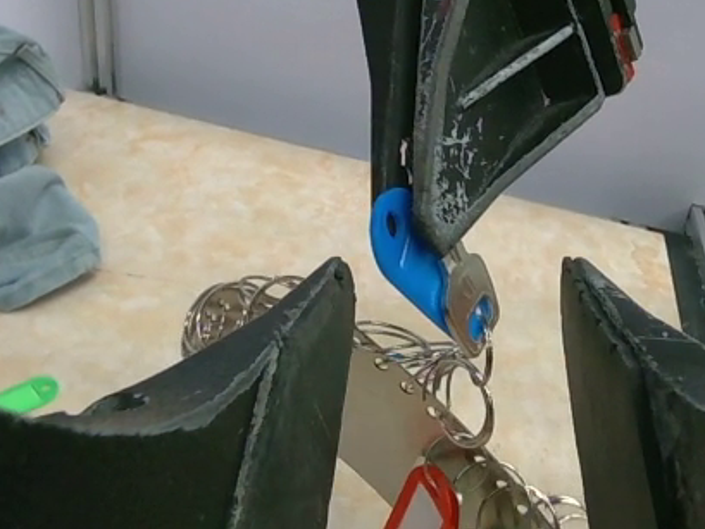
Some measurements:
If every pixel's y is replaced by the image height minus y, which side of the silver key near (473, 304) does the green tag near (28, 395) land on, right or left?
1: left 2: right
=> 1: left
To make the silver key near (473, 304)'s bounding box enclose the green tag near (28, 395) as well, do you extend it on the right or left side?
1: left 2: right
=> 1: left
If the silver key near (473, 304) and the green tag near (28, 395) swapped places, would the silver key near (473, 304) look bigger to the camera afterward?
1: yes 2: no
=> 2: no
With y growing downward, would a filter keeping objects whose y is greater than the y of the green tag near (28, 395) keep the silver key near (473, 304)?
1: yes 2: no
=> 2: no
